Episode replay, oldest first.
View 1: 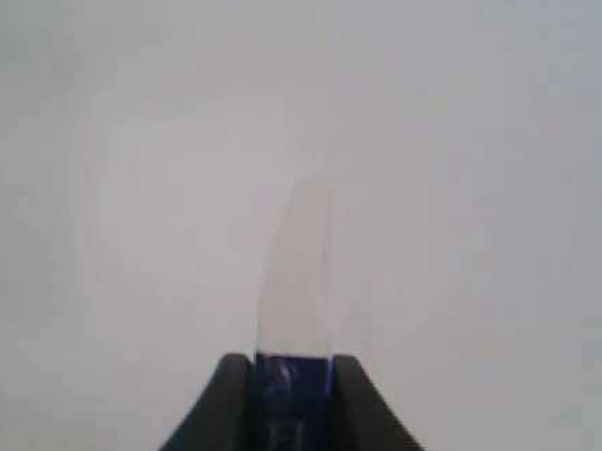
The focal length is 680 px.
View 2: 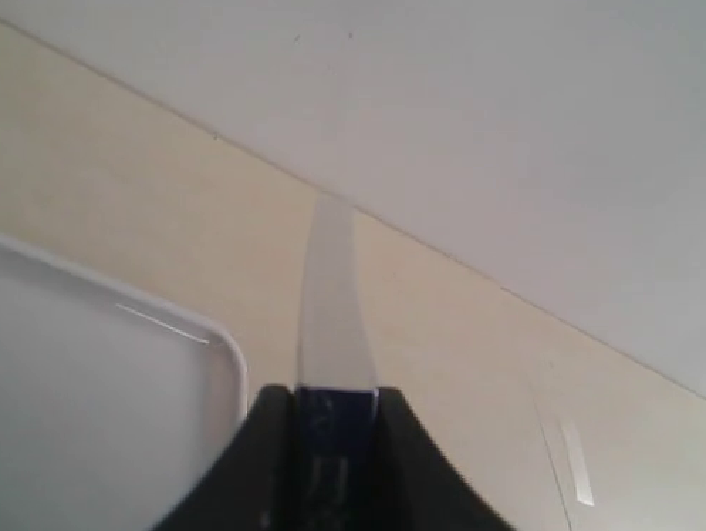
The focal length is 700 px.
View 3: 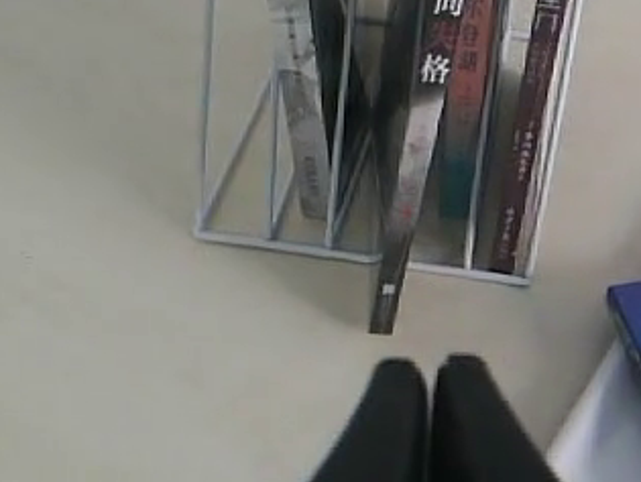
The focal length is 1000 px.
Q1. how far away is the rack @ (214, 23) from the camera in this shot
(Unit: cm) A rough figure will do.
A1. 61

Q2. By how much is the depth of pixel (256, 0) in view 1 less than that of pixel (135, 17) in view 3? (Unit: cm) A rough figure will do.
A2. 18

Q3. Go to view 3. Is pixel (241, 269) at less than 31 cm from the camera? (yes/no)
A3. no

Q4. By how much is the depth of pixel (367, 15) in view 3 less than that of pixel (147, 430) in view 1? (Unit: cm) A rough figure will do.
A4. 8

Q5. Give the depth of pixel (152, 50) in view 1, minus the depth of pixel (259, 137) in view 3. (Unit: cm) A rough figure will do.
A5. -10

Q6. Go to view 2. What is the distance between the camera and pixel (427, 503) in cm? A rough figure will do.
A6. 8

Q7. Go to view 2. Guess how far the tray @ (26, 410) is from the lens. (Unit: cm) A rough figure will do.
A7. 30

